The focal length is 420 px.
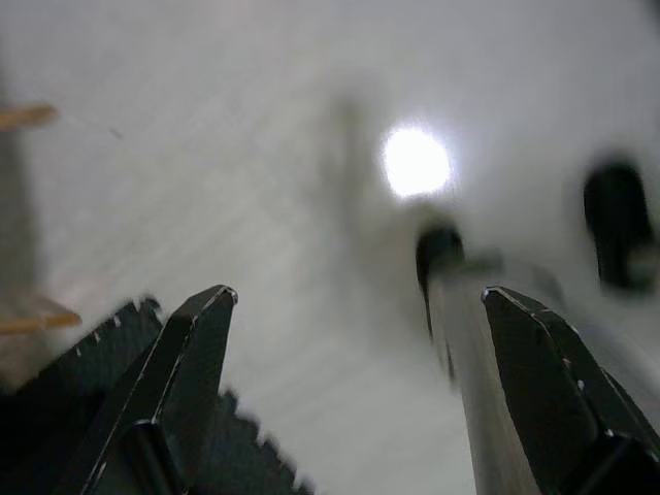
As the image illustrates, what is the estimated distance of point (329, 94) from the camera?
1.932 feet

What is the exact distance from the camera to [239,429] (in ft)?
2.50

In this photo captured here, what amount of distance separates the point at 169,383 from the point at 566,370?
0.07 meters

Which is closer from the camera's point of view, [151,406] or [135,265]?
[151,406]

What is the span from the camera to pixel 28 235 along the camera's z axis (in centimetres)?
79.3

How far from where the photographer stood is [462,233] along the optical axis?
1.981 ft

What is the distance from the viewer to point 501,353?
0.352ft

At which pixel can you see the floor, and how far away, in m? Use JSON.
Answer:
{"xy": [258, 207], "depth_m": 0.645}

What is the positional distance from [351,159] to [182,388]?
1.815 ft

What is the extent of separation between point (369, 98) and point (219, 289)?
530 mm

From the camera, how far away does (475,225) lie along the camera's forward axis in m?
0.59

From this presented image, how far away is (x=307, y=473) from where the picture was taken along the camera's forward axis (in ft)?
2.51

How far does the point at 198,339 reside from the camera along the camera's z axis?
84 mm

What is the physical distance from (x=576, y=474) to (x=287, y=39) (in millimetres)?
613

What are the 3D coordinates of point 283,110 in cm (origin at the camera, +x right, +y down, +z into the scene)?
(-7.3, -19.6, 60.7)

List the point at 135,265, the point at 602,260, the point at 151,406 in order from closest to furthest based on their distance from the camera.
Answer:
1. the point at 151,406
2. the point at 602,260
3. the point at 135,265

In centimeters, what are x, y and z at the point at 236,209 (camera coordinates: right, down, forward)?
(-15.0, -5.7, 65.1)
